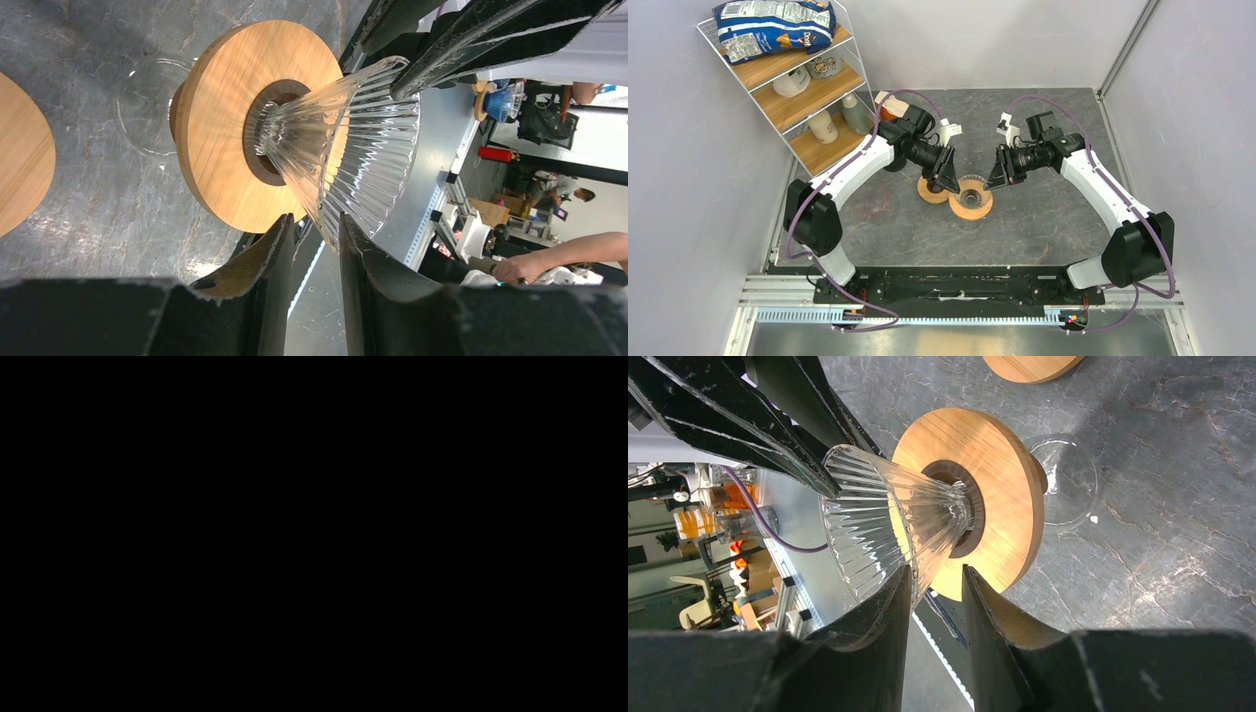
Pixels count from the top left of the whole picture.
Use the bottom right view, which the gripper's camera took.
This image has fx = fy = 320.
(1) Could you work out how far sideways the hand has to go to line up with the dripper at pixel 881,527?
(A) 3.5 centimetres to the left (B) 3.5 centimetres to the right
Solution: A
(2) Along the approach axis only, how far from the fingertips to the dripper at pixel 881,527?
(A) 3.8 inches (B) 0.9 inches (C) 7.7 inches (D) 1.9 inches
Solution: D
